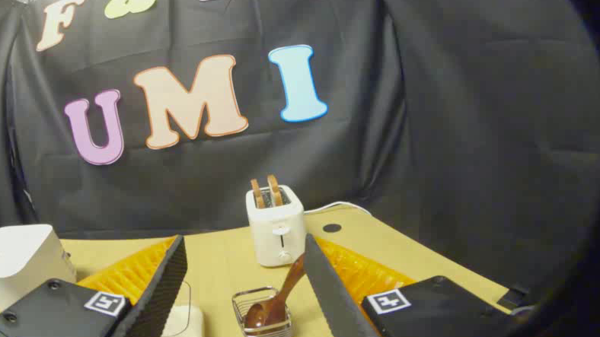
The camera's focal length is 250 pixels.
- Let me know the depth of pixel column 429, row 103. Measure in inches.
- ~34.2 in.
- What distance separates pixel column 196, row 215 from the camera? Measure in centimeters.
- ~88.9 cm.
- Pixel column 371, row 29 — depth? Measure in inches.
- ~33.3 in.
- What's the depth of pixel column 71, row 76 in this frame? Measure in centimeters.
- ~58.8 cm.
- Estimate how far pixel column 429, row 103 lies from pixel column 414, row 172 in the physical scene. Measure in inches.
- ~13.5 in.
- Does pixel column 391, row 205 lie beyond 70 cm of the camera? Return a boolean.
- True
